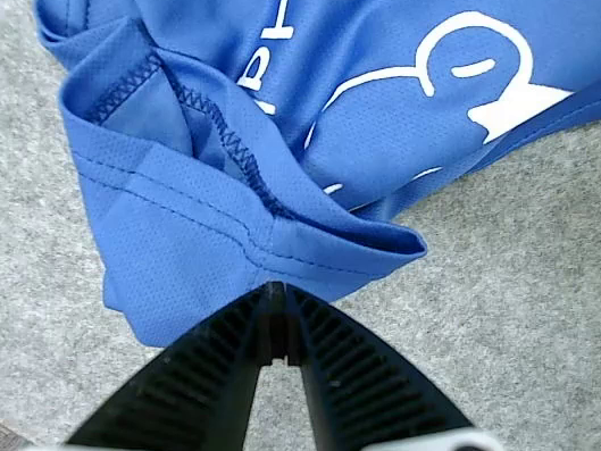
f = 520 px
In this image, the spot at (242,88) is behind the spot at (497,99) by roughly 22 millimeters.
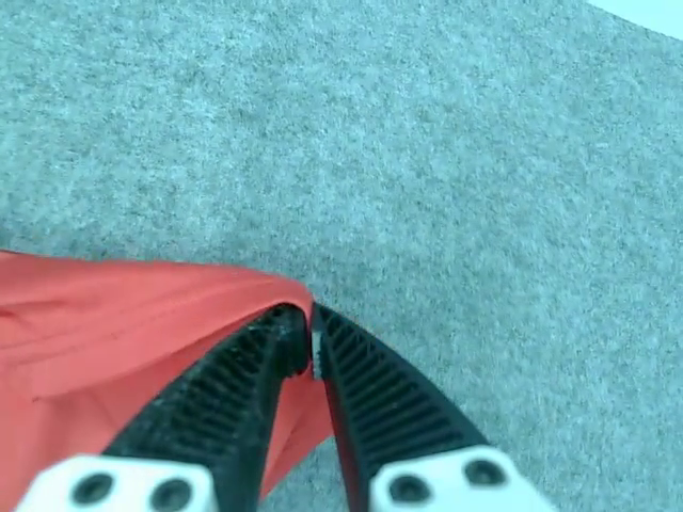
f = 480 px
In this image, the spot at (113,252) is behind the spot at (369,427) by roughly 99 millimeters.
